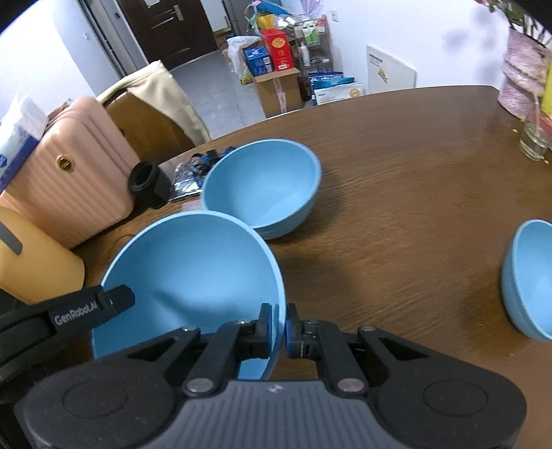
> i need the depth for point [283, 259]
318 mm
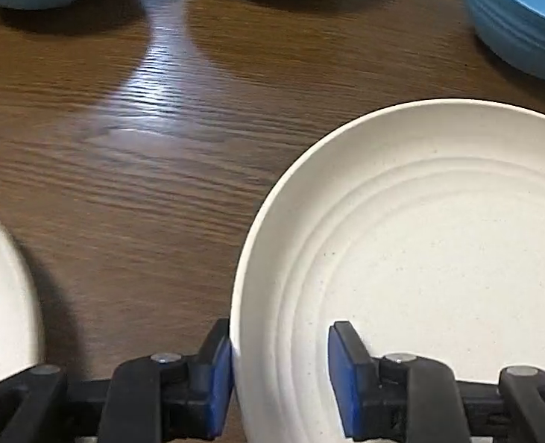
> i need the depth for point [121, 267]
256 mm
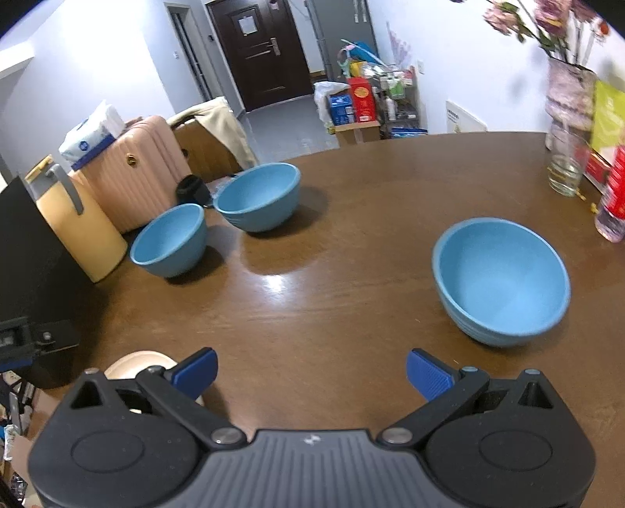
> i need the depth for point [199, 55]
2808 mm
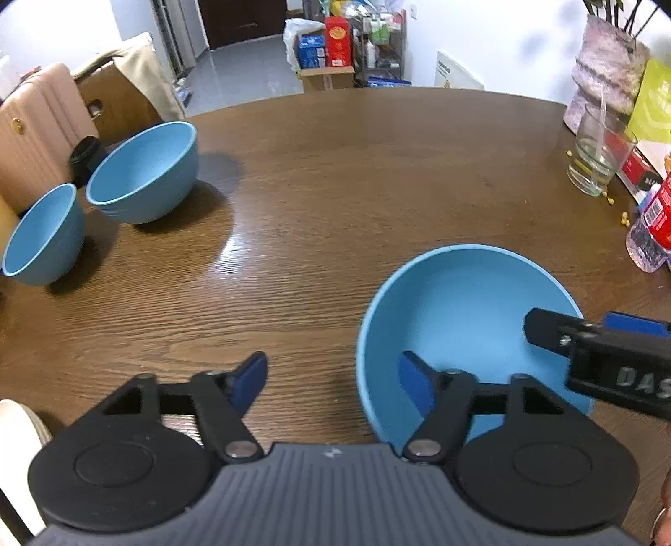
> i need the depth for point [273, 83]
2266 mm
